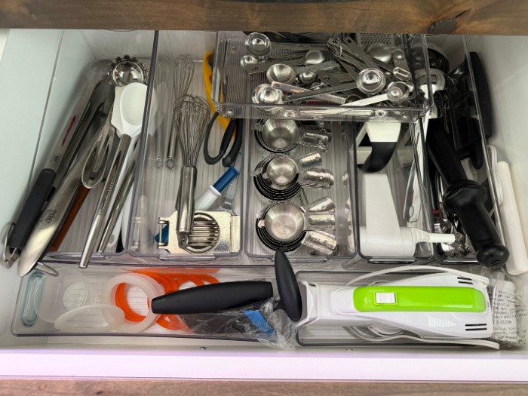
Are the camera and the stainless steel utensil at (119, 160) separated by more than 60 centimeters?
yes
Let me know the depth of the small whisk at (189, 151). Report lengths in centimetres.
100.2
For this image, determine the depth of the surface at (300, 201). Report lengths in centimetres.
100.2
